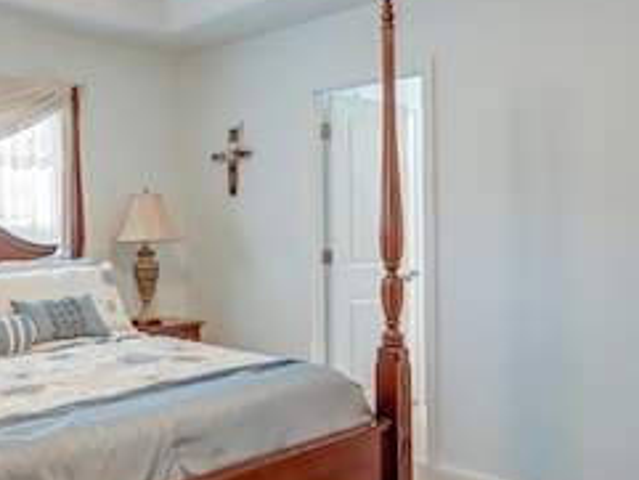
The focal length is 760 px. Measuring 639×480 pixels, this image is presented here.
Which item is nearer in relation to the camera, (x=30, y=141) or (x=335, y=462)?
(x=335, y=462)

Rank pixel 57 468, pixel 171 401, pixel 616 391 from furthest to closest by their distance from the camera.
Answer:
pixel 616 391 > pixel 171 401 > pixel 57 468

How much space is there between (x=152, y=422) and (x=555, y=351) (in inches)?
81.3

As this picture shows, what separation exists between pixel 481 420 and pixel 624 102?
1.54 m

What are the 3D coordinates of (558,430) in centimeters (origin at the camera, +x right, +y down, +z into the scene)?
(98, 82, 359)

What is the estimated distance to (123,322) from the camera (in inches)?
142

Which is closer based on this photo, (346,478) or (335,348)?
(346,478)

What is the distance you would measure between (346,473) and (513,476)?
1314 millimetres

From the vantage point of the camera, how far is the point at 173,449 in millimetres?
2161

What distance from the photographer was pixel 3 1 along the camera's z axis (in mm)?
3594

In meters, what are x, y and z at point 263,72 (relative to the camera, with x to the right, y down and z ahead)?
(-0.37, -1.01, 4.60)

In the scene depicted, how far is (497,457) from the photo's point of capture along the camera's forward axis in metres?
3.76

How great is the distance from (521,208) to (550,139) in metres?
0.32

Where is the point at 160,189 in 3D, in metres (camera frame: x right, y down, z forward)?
(-1.08, -0.34, 4.93)

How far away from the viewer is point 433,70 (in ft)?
12.7

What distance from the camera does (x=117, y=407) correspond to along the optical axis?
218cm

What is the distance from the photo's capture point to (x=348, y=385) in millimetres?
2820

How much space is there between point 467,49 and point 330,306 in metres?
1.65

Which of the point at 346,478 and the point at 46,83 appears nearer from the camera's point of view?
the point at 346,478

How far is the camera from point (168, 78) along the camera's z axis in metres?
4.97

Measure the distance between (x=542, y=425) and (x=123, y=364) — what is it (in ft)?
6.24

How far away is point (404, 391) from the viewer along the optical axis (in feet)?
9.54

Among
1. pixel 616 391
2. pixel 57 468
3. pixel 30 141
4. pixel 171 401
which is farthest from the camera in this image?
pixel 30 141
